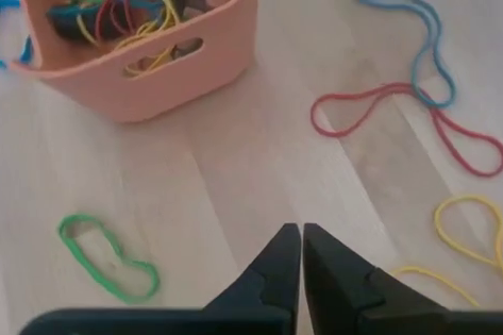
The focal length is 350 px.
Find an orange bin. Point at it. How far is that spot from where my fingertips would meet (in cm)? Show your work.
Where the fingertips would meet: at (298, 249), depth ≈ 10.9 cm
Orange bin: at (80, 70), depth ≈ 16.6 cm
Forward = object depth - fingertip depth = 16.6 - 10.9 = 5.7 cm
Right of the fingertips ≈ -9.9 cm
Down from the fingertips ≈ -7.6 cm
Straight-line distance = √(forward² + right² + down²) = √(5.7² + (-9.9)² + (-7.6)²) = 13.7 cm
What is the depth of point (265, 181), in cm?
22.6
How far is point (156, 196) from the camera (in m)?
0.227
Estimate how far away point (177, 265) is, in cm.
21.3
